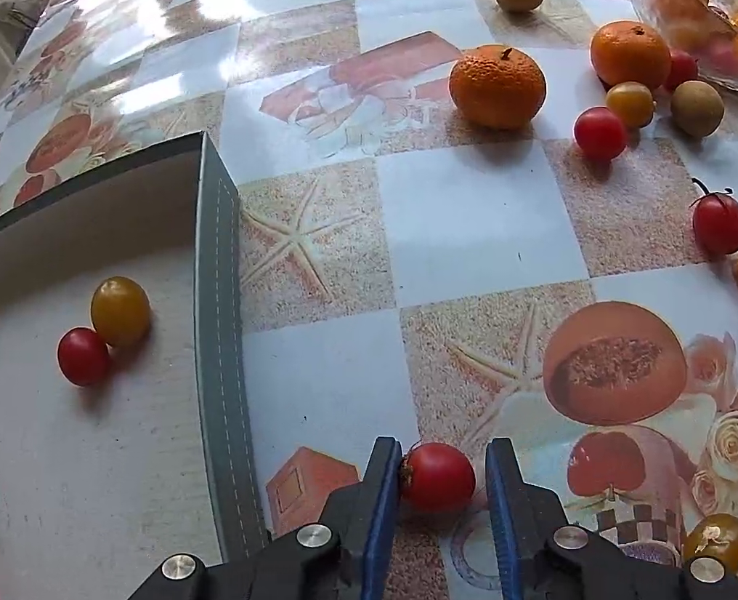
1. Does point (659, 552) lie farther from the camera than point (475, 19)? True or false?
false
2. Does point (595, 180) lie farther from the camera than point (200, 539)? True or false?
true
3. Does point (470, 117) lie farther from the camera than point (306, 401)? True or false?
true
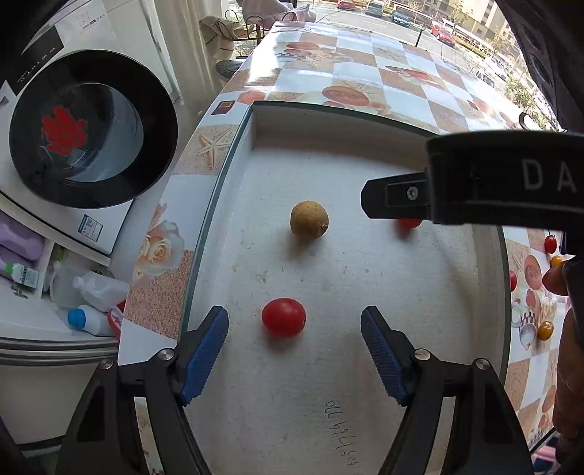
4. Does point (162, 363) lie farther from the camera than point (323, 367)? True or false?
false
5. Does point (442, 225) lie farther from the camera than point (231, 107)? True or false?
false
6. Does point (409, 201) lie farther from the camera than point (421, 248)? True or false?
false
